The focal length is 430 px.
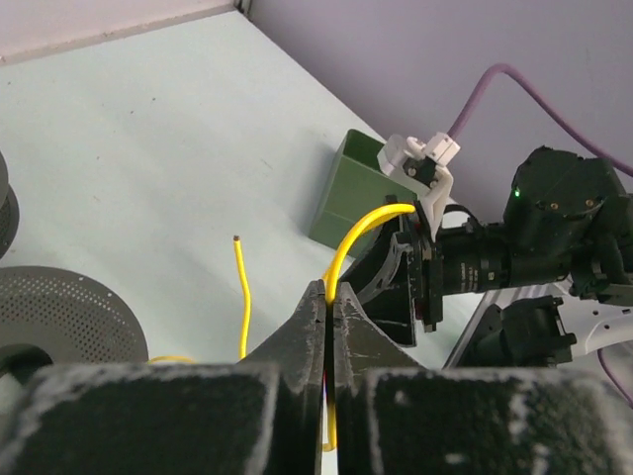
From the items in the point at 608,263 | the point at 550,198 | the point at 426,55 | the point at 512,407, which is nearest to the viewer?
the point at 512,407

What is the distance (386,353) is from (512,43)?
2.323ft

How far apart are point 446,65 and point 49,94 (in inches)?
23.88

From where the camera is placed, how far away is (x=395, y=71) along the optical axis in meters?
0.783

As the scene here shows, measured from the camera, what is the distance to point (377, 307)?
0.346 metres

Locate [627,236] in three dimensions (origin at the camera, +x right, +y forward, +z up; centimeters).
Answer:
(23.5, 30.7, 0.1)

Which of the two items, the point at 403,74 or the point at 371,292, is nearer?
the point at 371,292

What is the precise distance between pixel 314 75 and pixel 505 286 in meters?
0.667

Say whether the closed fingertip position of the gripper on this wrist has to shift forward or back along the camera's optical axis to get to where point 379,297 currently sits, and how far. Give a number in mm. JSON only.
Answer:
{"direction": "forward", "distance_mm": 191}

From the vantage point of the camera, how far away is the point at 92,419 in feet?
0.106

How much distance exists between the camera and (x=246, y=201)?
0.606 metres

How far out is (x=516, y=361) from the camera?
1.653 ft

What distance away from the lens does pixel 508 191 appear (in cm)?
77.0

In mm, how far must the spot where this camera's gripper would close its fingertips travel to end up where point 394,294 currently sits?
196

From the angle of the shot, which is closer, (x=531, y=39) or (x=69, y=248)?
(x=69, y=248)

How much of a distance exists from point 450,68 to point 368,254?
492 millimetres

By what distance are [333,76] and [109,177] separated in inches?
19.50

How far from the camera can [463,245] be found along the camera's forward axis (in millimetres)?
336

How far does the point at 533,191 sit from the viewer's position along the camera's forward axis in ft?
0.898

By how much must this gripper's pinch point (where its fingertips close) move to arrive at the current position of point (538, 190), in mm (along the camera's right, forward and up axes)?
(142, 125, 50)

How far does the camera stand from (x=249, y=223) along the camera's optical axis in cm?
58.7

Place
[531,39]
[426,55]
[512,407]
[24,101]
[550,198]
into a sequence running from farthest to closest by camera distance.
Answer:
[426,55]
[531,39]
[24,101]
[550,198]
[512,407]

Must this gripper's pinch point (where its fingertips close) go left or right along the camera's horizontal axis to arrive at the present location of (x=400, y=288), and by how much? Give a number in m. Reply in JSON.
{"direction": "right", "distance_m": 0.060}

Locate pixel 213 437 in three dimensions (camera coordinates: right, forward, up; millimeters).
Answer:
(-7, 31, -15)

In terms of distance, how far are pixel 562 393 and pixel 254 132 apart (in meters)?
0.688

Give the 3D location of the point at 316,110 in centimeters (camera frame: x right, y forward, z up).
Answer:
(0.0, 77.1, 23.0)

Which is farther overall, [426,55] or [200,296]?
[426,55]
